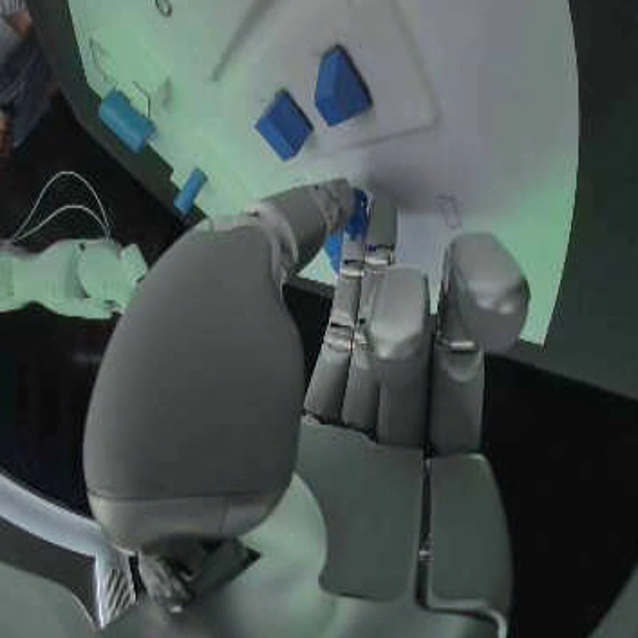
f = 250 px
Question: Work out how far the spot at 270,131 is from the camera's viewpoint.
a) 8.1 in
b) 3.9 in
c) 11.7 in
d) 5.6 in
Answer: b

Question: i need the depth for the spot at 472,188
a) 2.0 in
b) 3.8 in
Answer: b

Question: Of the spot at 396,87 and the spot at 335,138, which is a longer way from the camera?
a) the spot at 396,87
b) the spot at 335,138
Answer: b

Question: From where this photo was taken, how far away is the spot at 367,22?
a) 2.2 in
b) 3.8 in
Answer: a

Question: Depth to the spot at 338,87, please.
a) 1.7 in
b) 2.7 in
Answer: b

